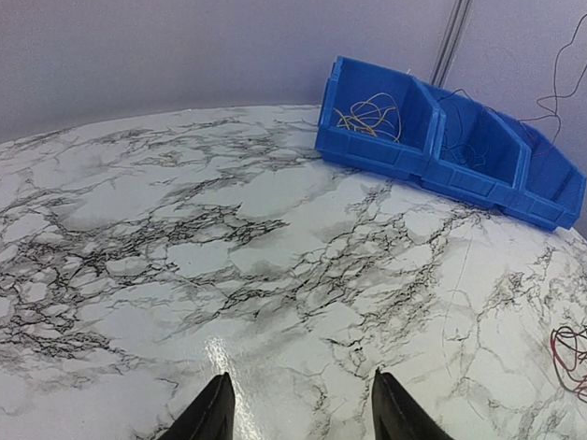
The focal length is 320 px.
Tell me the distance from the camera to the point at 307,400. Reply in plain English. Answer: The camera sees the point at 307,400 at a depth of 19.2 centimeters.
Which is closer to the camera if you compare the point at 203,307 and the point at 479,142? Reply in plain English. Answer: Comparing the point at 203,307 with the point at 479,142, the nearer to the camera is the point at 203,307.
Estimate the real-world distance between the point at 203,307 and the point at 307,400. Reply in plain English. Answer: In the real scene, the point at 203,307 and the point at 307,400 are separated by 10.6 centimeters, point to point.
